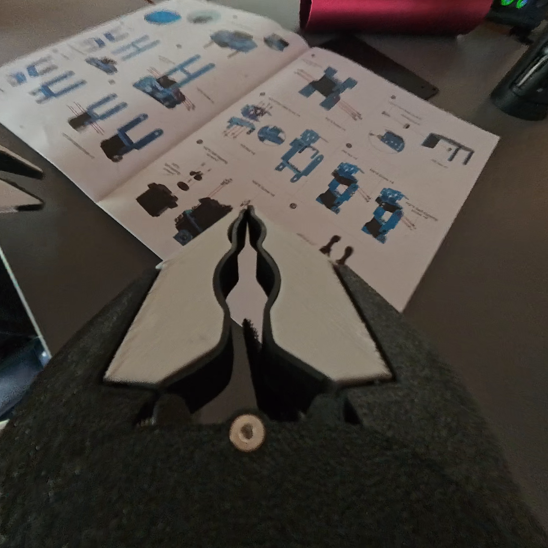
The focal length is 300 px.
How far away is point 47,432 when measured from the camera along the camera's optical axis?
56 millimetres

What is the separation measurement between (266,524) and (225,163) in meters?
0.227

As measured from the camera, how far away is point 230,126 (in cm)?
24.9

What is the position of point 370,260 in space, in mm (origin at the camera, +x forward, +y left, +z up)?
(216, -66, 11)

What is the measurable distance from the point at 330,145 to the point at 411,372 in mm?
228

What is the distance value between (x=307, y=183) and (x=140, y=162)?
5.27 inches

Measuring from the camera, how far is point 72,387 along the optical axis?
0.204ft

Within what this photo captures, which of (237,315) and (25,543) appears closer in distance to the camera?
(25,543)

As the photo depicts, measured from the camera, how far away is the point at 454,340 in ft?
0.655

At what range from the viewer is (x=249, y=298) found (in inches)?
7.62

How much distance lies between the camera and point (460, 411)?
0.065 m

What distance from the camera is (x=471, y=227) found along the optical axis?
0.779 feet

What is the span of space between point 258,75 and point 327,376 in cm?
30.5

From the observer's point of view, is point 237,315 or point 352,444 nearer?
point 352,444

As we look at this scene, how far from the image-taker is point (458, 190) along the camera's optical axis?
252 mm

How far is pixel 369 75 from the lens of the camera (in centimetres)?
30.1

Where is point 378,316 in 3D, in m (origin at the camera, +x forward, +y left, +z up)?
(0.082, -0.027, -0.010)

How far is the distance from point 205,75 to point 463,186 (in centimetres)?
25.1

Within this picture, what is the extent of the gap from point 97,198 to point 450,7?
0.412 meters

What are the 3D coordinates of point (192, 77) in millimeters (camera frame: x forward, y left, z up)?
(263, 78, 188)
